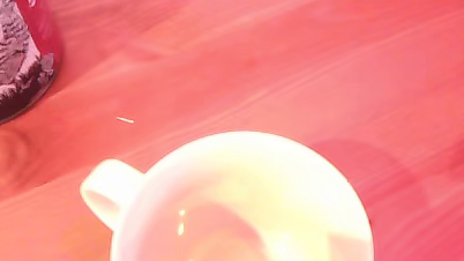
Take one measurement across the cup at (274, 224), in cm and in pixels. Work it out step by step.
Physical size ≈ 7.9 cm
Edge pixels: (111, 242), (365, 214)
Size in pixels = √((365 − 111)² + (242 − 214)²) = 256 px
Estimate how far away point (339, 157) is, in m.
0.27
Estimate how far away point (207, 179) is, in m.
0.19
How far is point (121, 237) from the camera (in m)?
0.16
